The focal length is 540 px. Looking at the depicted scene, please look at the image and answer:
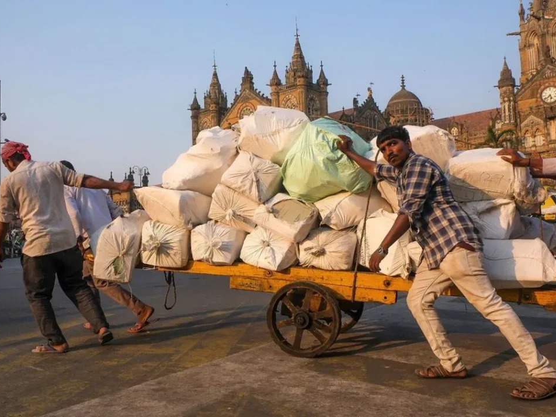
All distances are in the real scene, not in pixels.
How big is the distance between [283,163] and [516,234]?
1.87 meters

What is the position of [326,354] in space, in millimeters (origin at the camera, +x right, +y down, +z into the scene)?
(388, 1161, 4256)

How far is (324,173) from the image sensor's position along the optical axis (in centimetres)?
399

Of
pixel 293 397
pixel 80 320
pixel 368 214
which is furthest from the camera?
pixel 80 320

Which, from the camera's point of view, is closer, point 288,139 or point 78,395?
point 78,395

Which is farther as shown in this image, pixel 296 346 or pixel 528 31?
pixel 528 31

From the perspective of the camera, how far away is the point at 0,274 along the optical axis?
1313cm

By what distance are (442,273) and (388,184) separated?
2.68 ft

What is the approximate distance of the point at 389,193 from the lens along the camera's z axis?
13.2 feet

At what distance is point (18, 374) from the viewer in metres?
3.94

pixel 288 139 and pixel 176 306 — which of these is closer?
pixel 288 139

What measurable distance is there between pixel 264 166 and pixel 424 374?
199 cm

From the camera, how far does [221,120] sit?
6550 cm

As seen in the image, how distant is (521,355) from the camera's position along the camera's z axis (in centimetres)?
323

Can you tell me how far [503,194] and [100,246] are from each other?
3.36 m

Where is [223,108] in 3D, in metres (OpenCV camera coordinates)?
(-6.70, -12.45, 66.81)

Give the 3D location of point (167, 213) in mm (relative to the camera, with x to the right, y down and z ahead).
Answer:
(-950, 42, 4627)

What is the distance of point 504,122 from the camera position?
175 feet

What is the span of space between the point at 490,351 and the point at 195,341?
2.55 meters

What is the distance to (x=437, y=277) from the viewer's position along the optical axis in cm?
348

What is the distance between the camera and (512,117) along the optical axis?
5294 centimetres

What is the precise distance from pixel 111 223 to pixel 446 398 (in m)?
3.20

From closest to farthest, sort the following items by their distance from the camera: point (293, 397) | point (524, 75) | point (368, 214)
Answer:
point (293, 397), point (368, 214), point (524, 75)
